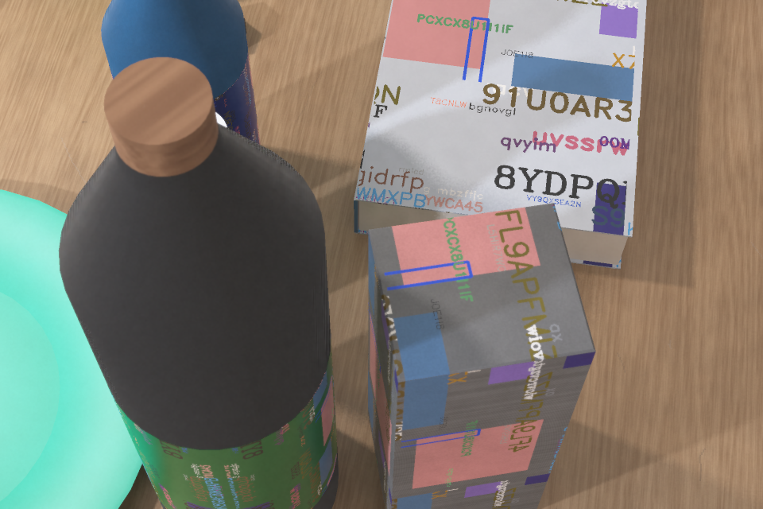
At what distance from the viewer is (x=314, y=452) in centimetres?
51.9

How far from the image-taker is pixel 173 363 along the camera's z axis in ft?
1.302

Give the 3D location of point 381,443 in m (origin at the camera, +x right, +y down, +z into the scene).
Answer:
(0.000, 0.086, 0.570)

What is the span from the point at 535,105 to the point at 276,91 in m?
0.154

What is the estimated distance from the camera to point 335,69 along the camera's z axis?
2.439 feet

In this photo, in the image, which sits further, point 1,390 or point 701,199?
point 701,199

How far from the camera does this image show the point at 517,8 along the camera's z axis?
28.43 inches

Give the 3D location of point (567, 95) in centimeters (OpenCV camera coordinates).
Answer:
(10.2, -8.7, 69.2)

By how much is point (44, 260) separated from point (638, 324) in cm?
31.6

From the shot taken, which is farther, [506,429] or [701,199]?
[701,199]

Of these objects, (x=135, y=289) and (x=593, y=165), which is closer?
(x=135, y=289)

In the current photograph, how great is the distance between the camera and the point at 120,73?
0.353 metres

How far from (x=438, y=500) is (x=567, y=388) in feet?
0.392

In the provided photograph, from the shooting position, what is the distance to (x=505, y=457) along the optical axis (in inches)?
21.12

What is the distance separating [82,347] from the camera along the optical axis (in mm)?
644

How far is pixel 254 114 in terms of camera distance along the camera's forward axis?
0.639 meters

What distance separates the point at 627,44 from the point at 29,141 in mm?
344
